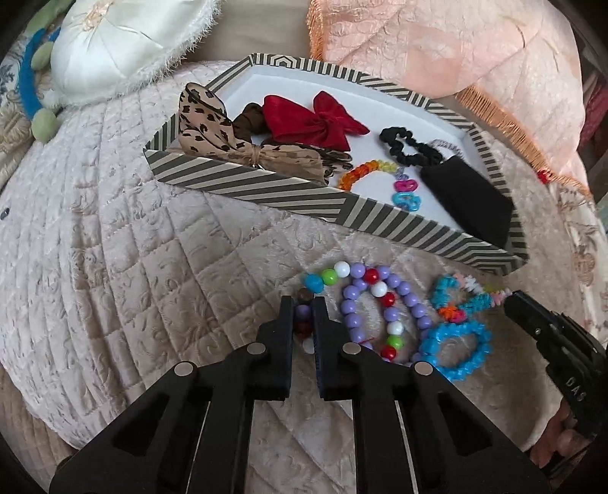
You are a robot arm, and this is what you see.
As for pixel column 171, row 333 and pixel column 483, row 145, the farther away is pixel column 483, row 145.
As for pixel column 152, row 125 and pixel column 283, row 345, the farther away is pixel column 152, row 125.
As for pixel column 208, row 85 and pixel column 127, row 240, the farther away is pixel column 208, row 85.
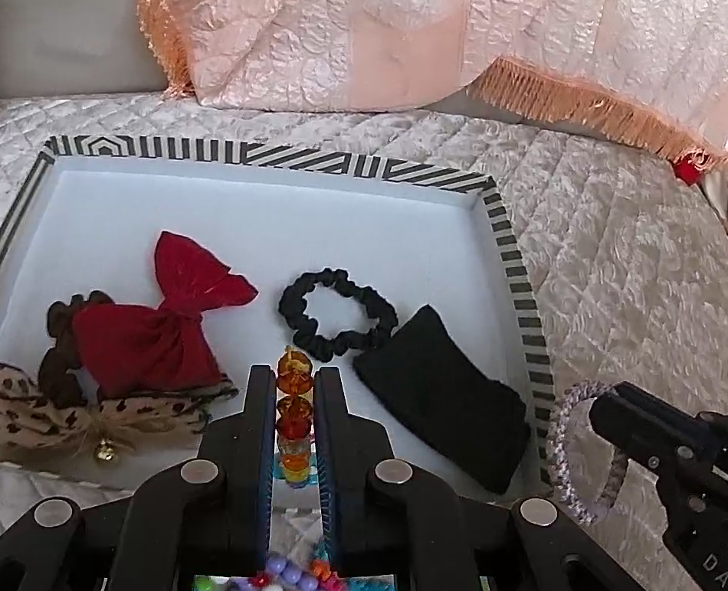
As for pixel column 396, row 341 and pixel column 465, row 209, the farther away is pixel column 465, row 209.
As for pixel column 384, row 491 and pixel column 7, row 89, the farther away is pixel column 7, row 89.
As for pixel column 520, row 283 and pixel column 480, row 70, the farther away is pixel column 480, row 70.
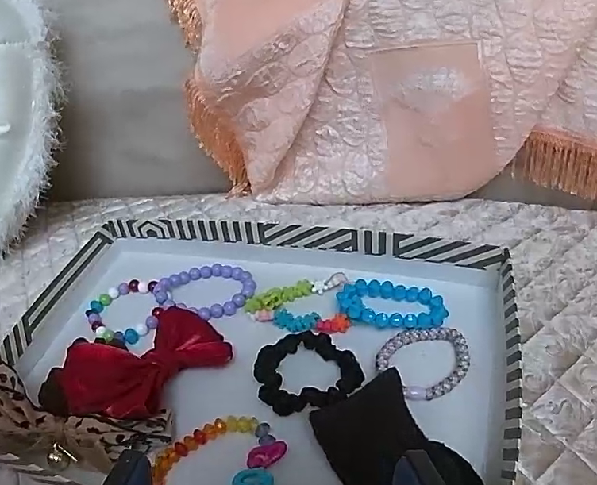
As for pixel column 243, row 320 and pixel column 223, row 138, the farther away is pixel column 223, row 138.
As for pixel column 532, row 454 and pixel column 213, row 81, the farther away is pixel column 213, row 81.
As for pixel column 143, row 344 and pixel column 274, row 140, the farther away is pixel column 274, row 140.
